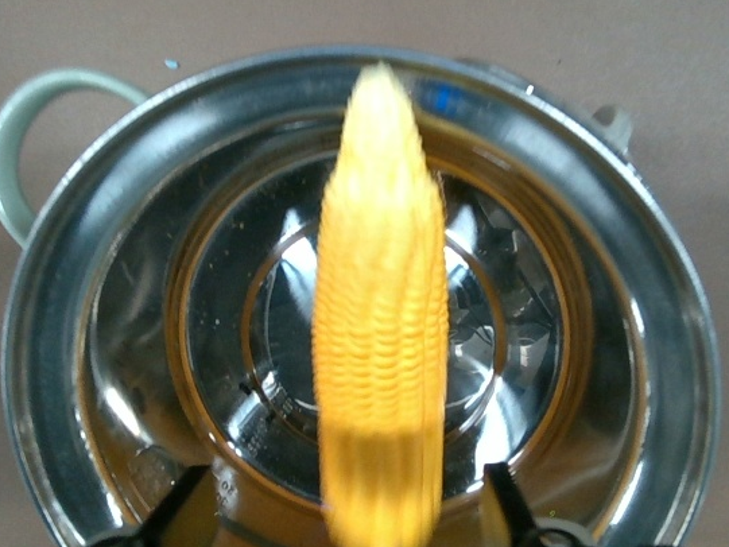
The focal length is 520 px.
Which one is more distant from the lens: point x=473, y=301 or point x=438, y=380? point x=473, y=301
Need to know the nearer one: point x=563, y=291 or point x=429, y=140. point x=429, y=140
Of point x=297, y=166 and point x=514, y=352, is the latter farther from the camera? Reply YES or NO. YES
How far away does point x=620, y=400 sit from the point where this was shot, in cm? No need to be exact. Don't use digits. eighteen centimetres
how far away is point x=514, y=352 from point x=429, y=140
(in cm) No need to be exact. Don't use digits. fifteen centimetres
